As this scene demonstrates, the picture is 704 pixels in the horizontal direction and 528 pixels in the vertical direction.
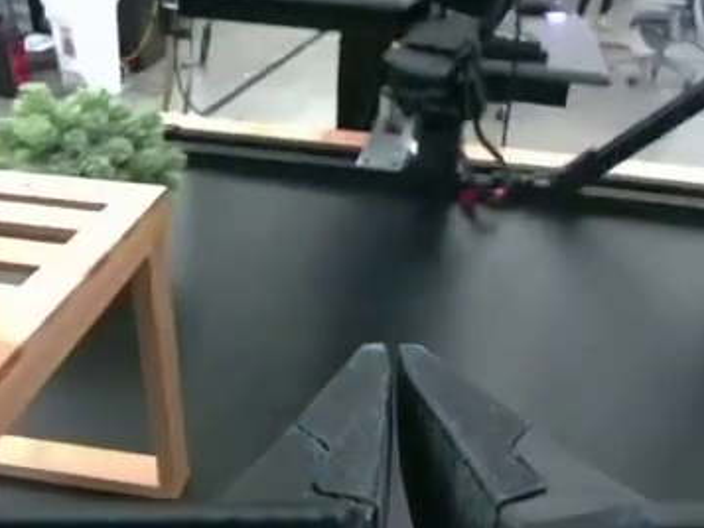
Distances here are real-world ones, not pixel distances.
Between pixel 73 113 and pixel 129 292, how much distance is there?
142 millimetres

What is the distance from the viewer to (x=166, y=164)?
0.496 metres

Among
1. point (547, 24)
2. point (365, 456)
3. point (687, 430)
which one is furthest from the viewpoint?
point (547, 24)

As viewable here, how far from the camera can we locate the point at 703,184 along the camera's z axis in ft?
2.424

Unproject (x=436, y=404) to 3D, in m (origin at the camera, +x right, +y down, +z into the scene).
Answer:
(0.011, 0.018, 0.081)

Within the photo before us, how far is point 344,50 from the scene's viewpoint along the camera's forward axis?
112.5 cm

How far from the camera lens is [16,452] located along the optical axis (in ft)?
1.125

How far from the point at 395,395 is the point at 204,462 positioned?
301 mm

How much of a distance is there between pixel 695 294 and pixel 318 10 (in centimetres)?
80.3

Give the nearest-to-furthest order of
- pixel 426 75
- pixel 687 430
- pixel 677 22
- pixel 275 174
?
1. pixel 687 430
2. pixel 426 75
3. pixel 275 174
4. pixel 677 22

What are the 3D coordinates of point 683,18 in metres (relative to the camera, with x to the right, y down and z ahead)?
(2.215, -1.646, 4.301)

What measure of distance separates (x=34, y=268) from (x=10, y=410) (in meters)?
0.054

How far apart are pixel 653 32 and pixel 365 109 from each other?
386.6cm

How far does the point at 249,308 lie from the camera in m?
0.497

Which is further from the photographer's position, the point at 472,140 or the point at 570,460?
the point at 472,140

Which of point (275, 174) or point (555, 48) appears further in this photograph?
point (555, 48)

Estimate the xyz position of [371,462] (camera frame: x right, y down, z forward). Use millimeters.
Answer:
(2, 20, 66)

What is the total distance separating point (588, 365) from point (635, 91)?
3792 mm

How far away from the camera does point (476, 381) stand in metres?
0.438

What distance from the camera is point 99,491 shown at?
1.108 ft

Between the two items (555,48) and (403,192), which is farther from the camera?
(555,48)

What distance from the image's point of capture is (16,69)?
3.884 m

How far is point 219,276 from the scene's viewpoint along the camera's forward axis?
0.535m
